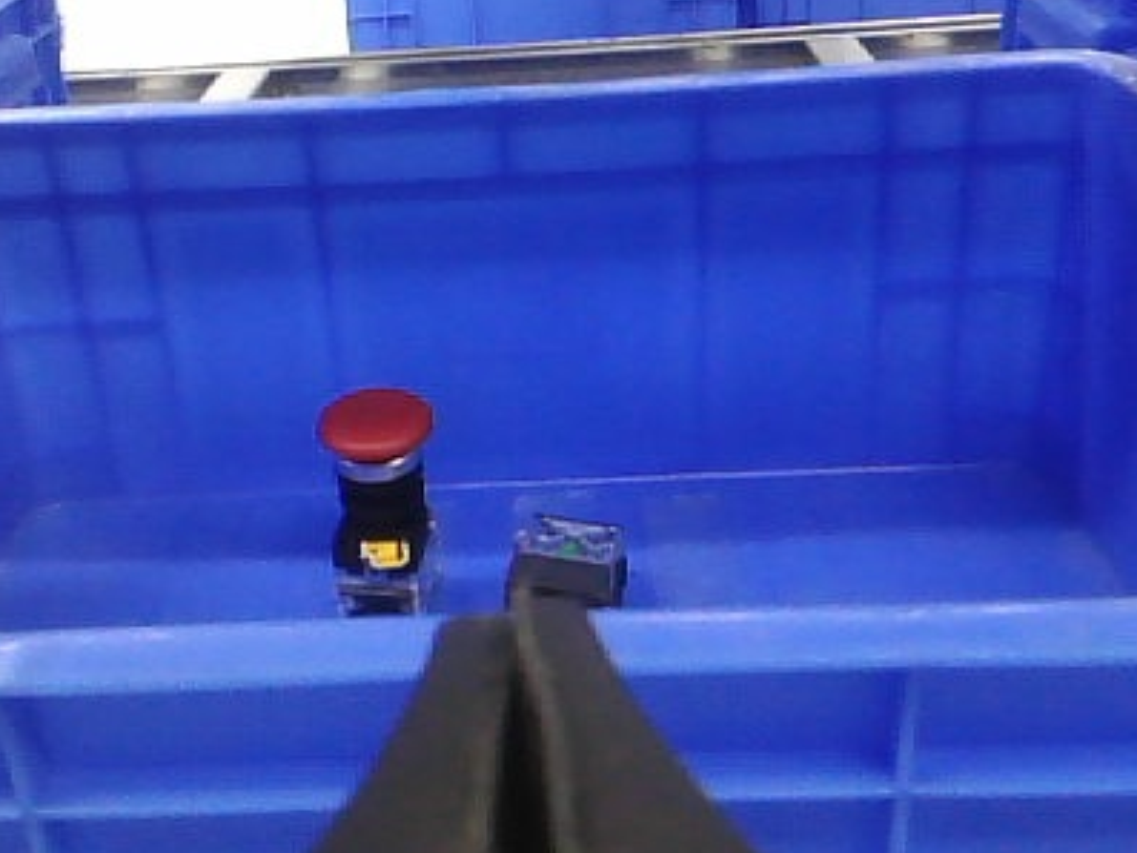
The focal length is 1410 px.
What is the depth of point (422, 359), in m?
0.537
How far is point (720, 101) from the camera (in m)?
0.492
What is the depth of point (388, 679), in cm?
21.5
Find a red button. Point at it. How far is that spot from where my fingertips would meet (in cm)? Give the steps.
Where the fingertips would meet: at (522, 714), depth ≈ 11.7 cm
Red button: at (370, 425), depth ≈ 46.2 cm
Ahead = object depth − fingertip depth = 46.2 − 11.7 = 34.5 cm
Right of the fingertips ≈ -4.1 cm
Down from the fingertips ≈ 0.0 cm
Straight-line distance = √(ahead² + right² + down²) = √(34.5² + (-4.1)² + 0.0²) = 34.7 cm
